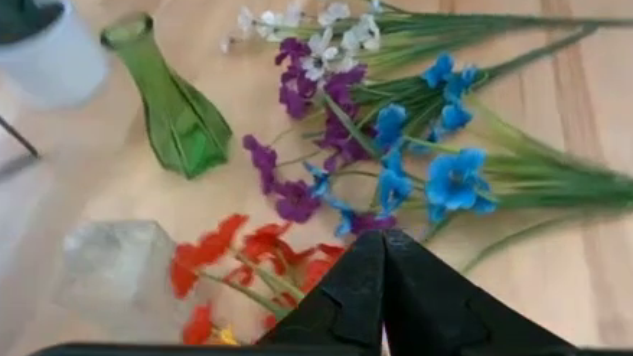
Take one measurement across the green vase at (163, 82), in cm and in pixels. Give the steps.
Real size ≈ 13.0 cm
Edge pixels: (130, 16), (206, 168)
Size in the image = √((206 - 130)² + (168 - 16)²) = 170 px
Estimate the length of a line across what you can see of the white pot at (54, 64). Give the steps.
Real size ≈ 8.7 cm
Edge pixels: (9, 77), (83, 22)
Size in the image = √((83 - 9)² + (77 - 22)²) = 92 px
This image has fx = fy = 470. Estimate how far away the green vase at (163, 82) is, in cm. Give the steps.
Depth = focal length · real size / size in the image = 470 · 13.0 / 170 = 35.9 cm
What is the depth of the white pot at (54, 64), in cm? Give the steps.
Depth = focal length · real size / size in the image = 470 · 8.7 / 92 = 44.4 cm
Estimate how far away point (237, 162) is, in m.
0.39
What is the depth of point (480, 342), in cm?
5.8
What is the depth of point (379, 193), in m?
0.32
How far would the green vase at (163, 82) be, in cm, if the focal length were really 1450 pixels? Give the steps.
Depth = focal length · real size / size in the image = 1450 · 13.0 / 170 = 110.9 cm
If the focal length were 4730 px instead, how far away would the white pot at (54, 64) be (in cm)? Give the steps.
Depth = focal length · real size / size in the image = 4730 · 8.7 / 92 = 447.3 cm
